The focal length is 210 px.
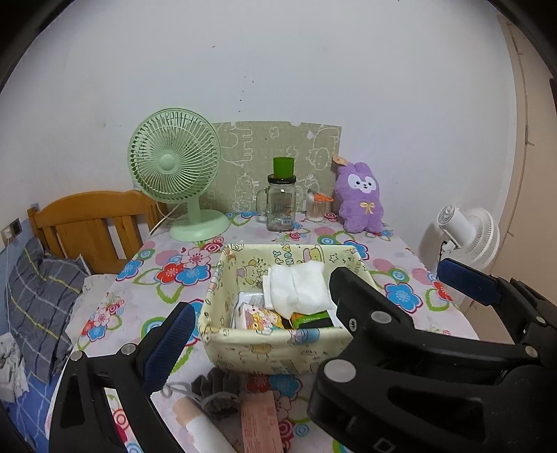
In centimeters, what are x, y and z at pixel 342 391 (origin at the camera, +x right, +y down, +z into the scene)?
(1.5, 3.5, 4.0)

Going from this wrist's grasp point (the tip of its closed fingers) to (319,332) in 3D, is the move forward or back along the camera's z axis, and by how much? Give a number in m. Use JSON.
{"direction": "forward", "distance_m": 0.048}

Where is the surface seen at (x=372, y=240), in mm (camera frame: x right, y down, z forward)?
(242, -8, 529)

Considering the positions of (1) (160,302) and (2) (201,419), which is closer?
(2) (201,419)

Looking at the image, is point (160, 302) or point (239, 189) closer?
point (160, 302)

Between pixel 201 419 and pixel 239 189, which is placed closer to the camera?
pixel 201 419

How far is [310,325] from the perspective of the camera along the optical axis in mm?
258

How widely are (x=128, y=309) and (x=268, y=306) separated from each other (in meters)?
0.26

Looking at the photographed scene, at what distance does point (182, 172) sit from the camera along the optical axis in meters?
0.38

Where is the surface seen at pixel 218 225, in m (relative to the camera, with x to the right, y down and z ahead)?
(-0.165, -0.048, 0.553)

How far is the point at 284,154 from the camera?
59.5 centimetres

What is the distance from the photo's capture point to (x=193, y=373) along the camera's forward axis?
0.725 feet

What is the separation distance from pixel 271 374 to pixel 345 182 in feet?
1.69

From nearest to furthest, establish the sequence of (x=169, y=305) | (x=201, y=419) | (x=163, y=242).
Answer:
(x=201, y=419), (x=169, y=305), (x=163, y=242)

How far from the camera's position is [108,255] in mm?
677

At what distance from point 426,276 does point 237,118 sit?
0.64 meters

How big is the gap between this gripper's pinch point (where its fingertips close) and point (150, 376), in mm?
88

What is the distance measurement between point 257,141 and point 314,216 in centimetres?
27.7

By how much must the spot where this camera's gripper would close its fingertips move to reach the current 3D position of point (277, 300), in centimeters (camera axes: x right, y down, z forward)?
(-0.4, 3.6, 13.2)

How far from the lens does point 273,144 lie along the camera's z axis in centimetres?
57.8

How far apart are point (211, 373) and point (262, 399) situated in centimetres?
6.5

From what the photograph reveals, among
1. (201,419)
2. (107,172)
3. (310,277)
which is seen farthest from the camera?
(107,172)

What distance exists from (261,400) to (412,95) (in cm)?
86.7

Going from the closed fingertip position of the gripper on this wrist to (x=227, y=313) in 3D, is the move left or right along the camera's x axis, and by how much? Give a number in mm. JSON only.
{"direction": "left", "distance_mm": 68}

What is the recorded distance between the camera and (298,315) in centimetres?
27.3

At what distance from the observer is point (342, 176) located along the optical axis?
1.894ft

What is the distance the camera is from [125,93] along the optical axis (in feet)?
1.38
